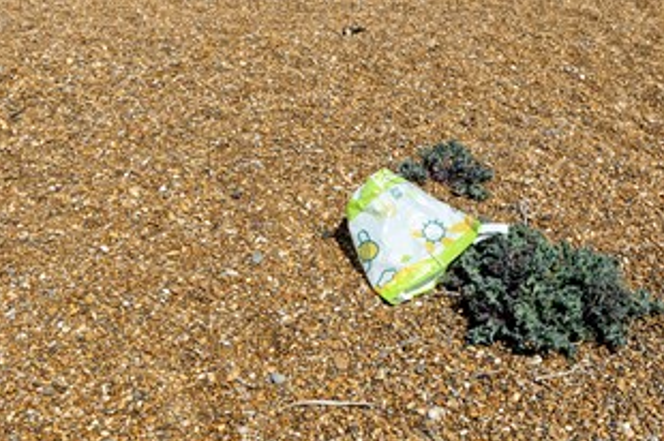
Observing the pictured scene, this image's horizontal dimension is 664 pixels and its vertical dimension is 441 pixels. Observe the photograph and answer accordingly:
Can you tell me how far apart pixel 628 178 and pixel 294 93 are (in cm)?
359

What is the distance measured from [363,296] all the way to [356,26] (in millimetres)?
5601

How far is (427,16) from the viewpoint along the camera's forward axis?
36.0 feet

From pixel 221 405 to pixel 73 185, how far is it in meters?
3.13

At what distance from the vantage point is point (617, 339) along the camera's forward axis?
5148mm

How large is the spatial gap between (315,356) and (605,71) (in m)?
5.53

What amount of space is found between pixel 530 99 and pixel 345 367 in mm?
4426

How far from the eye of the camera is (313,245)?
21.0 feet

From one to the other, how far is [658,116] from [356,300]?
4208mm

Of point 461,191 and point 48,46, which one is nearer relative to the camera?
point 461,191

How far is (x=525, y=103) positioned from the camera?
8.40 metres

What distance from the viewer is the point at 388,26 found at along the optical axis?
1059 cm

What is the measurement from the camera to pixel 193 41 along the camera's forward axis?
10.1m

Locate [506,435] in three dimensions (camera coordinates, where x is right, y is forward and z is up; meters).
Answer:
(1.00, 4.60, -1.23)

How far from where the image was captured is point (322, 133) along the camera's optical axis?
7946 millimetres

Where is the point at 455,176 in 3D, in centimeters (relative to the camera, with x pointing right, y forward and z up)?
(107, 703, 38)

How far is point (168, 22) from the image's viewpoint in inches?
428

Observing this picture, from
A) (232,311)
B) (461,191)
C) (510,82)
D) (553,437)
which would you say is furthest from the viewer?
(510,82)

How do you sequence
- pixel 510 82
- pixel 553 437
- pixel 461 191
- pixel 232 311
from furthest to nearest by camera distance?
1. pixel 510 82
2. pixel 461 191
3. pixel 232 311
4. pixel 553 437

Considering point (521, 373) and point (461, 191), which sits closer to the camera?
point (521, 373)

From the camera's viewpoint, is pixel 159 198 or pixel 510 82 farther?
pixel 510 82

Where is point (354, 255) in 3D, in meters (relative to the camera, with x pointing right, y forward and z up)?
(0.18, 6.28, -0.27)

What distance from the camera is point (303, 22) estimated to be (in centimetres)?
1079
